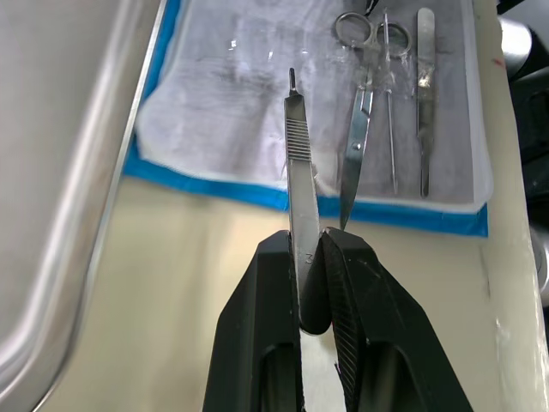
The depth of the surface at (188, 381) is 0.142 metres.
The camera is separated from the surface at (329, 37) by 0.187 metres.
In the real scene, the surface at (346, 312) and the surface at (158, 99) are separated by 0.140 metres, point to point.
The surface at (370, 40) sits 0.184 metres from the camera.
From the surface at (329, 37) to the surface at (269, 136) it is 0.072 metres.
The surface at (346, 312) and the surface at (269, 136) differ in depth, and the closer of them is the surface at (346, 312).
